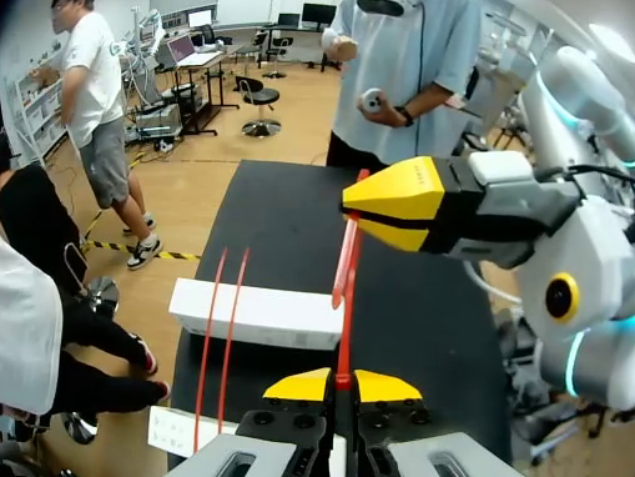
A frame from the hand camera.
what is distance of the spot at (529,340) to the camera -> The camera is 0.899 meters from the spot at (529,340).
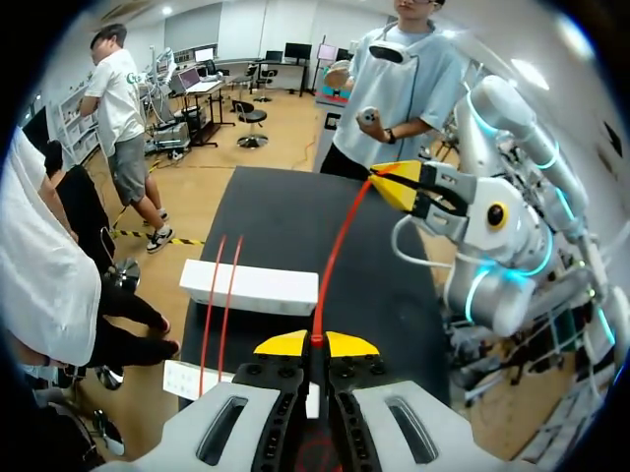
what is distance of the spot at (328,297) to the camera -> The camera is 0.506 meters from the spot at (328,297).
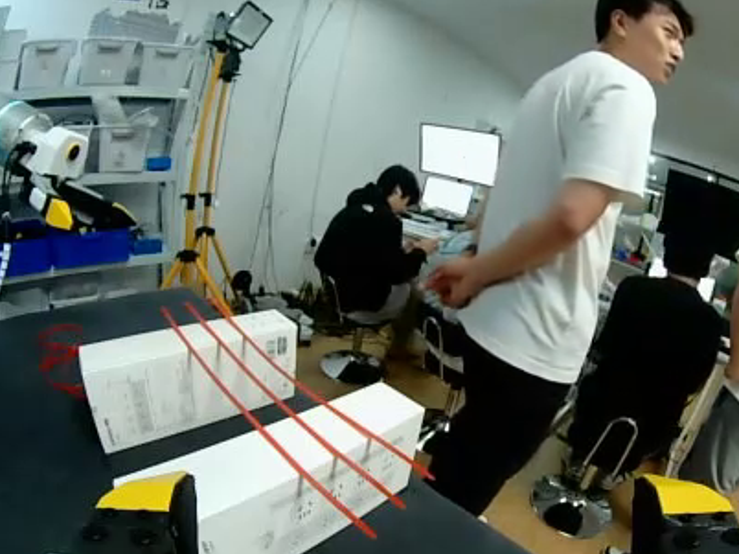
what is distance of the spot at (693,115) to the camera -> The camera is 2.739 meters from the spot at (693,115).
